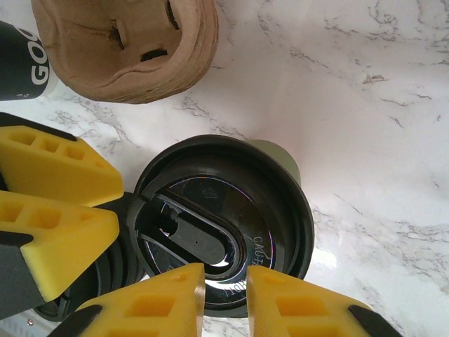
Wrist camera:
Is it accurate to tell a viewer of this photo that the black lid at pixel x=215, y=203 sits on the right side of the brown cup carrier?

yes

If you average the pixel positions of the brown cup carrier and the black lid, is the result to the right or left of the black lid?

left

Should the photographer's focus distance for the black lid be set nearer or farther compared with that for the brown cup carrier?

nearer

Which direction should the brown cup carrier be pushed, toward the camera or away from the camera, so it ends up the same distance from the lens as the black lid?

toward the camera

